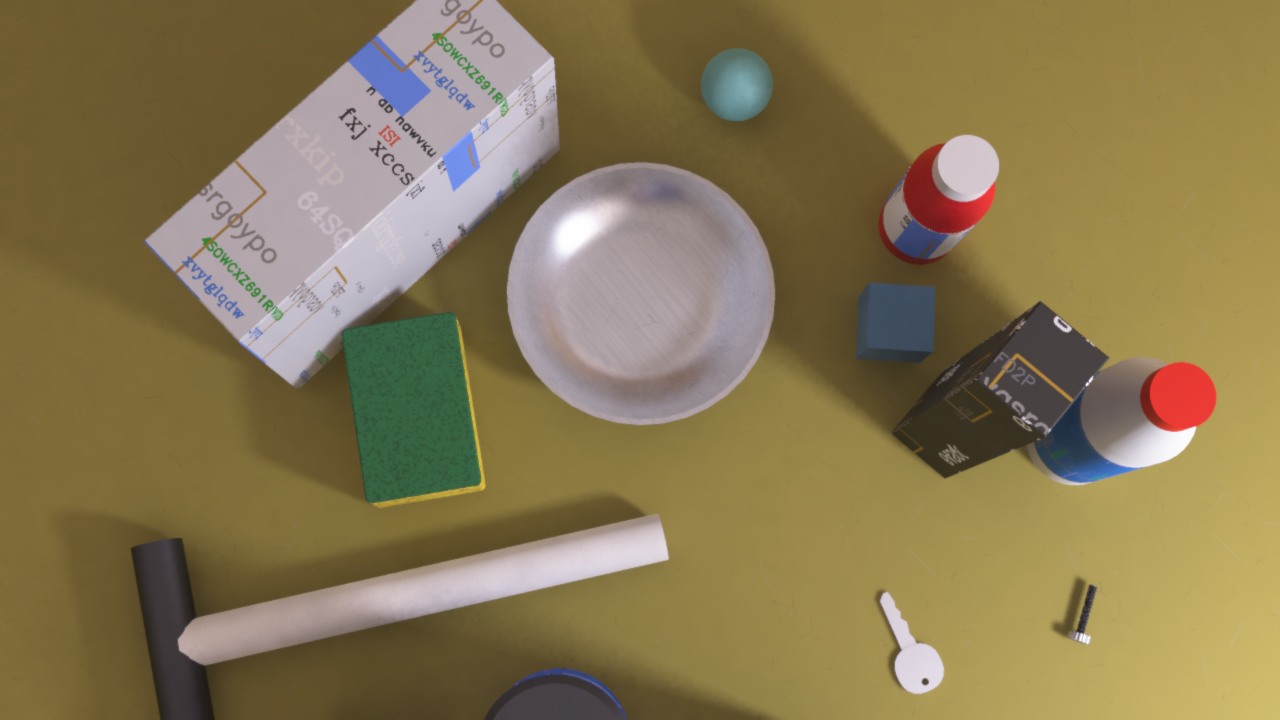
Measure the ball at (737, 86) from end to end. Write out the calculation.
Real size: about 3.9 cm
Edge pixels: (737, 48), (737, 120)
Apparent size = 120 - 48 = 72 px
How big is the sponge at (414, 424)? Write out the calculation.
Real size: about 9.5 cm
Edge pixels: (398, 320), (426, 499)
Apparent size = sqrt((426 - 398)^2 + (499 - 320)^2) = 181 px
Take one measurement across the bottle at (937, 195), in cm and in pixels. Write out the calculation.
Real size: about 4.3 cm
Edge pixels: (907, 172), (974, 225)
Apparent size = sqrt((974 - 907)^2 + (225 - 172)^2) = 85 px
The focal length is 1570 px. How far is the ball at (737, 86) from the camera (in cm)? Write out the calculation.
Distance = focal length * real size / apparent size = 1570 * 3.9 / 72 = 85.0 cm
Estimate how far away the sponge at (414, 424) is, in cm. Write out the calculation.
Distance = focal length * real size / apparent size = 1570 * 9.5 / 181 = 82.4 cm
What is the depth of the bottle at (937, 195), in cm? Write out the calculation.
Distance = focal length * real size / apparent size = 1570 * 4.3 / 85 = 79.4 cm
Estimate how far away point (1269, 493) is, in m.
0.862
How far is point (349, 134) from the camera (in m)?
0.730
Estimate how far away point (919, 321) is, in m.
0.836
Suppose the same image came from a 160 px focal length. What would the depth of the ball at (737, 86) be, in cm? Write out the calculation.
Distance = focal length * real size / apparent size = 160 * 3.9 / 72 = 8.7 cm
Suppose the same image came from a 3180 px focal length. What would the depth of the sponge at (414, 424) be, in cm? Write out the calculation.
Distance = focal length * real size / apparent size = 3180 * 9.5 / 181 = 166.9 cm
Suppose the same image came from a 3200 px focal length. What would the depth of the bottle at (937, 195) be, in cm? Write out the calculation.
Distance = focal length * real size / apparent size = 3200 * 4.3 / 85 = 161.9 cm
